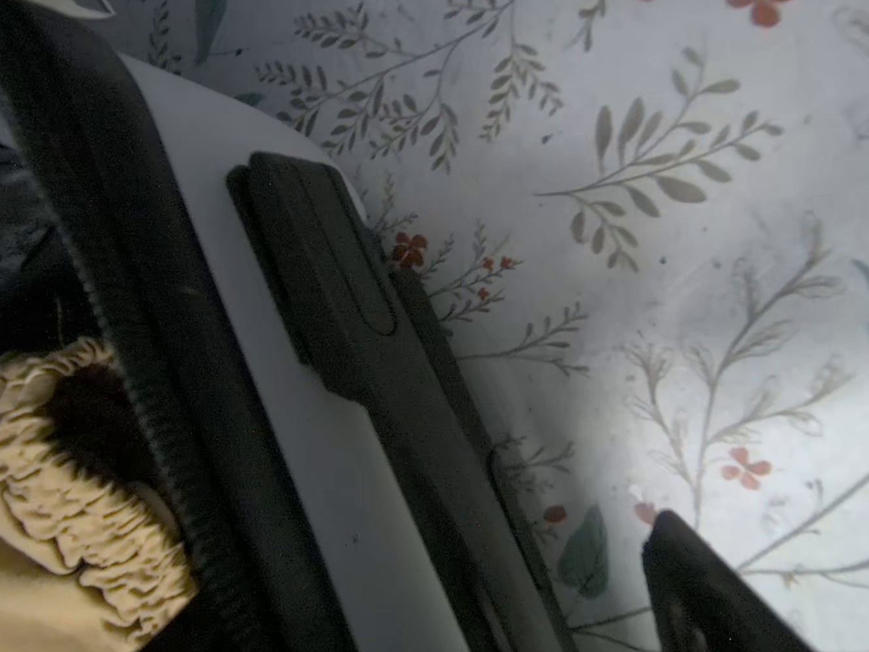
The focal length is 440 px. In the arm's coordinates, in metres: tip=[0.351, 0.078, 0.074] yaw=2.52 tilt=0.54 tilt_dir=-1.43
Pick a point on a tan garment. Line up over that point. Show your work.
Tan garment: at (34, 568)
Spot straight below the gripper: (543, 427)
Gap right in the picture ~ -0.140 m
Gap up in the picture ~ -0.034 m
Picture right, in the arm's axes = (cos(yaw), sin(yaw)) = (cos(2.52), sin(2.52)) = (-0.813, 0.582)
Picture up, in the arm's axes = (-sin(yaw), cos(yaw)) = (-0.582, -0.813)
Move = gap right * picture right + gap up * picture up = -0.140 * (-0.813, 0.582) + (-0.034) * (-0.582, -0.813) = (0.134, -0.054) m
Target = tip + move = (0.351, 0.078) + (0.134, -0.054) = (0.485, 0.024) m
Length of the move = sqrt(0.134**2 + (-0.054)**2) = 0.144 m
Lined up already (within 0.02 m)? 0.144 >= 0.02, so no
